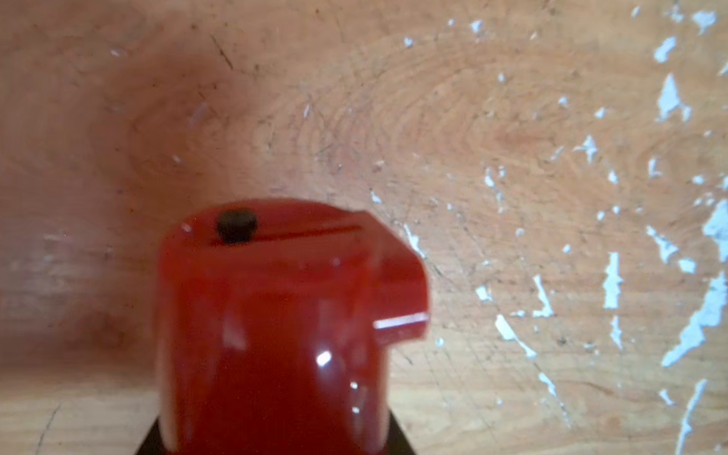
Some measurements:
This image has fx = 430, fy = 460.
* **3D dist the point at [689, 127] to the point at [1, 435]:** 224 mm.
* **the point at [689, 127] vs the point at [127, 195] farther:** The point at [689, 127].
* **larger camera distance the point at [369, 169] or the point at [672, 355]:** The point at [672, 355].
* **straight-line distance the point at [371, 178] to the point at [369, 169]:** 3 mm.
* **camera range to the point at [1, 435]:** 101 mm.
